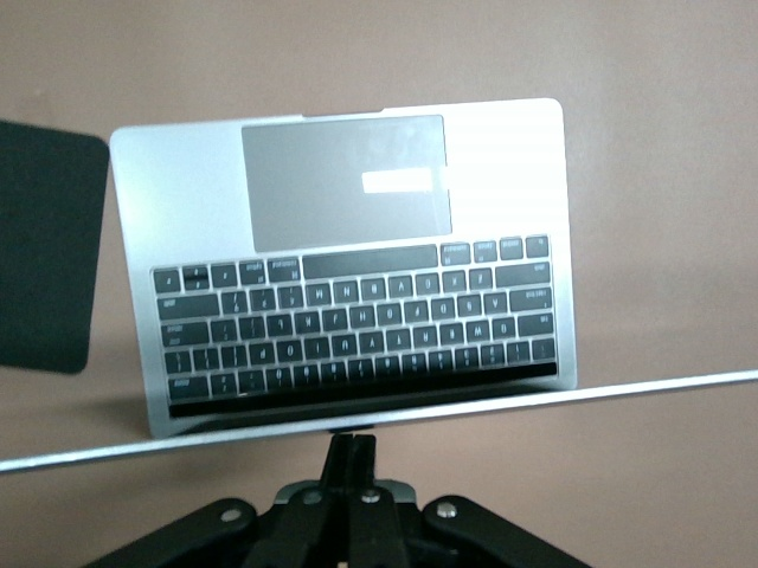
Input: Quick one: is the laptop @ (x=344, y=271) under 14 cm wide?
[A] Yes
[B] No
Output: [B]
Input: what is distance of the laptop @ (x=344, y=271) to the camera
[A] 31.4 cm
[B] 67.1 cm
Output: [A]
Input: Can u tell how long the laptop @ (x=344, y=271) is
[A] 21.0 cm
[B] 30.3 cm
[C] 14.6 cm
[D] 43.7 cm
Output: [B]
